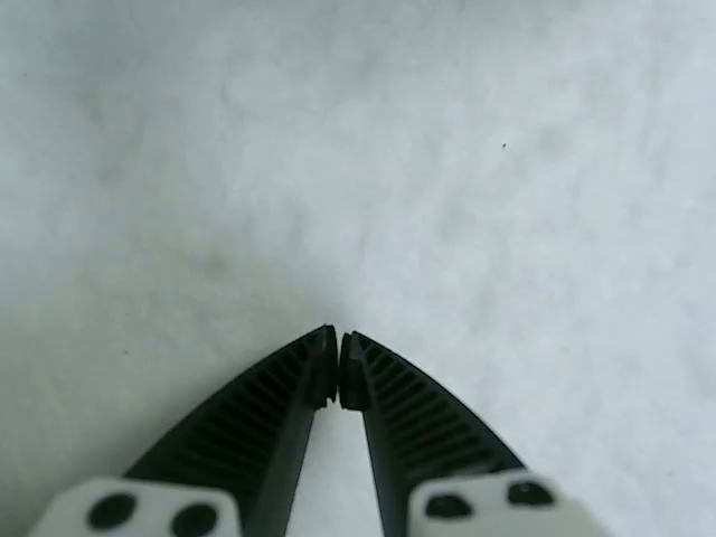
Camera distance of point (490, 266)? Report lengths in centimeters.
14.0
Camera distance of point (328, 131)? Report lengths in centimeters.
13.9
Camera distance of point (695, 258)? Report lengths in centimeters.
14.5
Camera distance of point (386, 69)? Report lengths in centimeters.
14.2
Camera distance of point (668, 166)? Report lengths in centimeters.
14.6
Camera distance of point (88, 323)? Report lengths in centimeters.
13.1
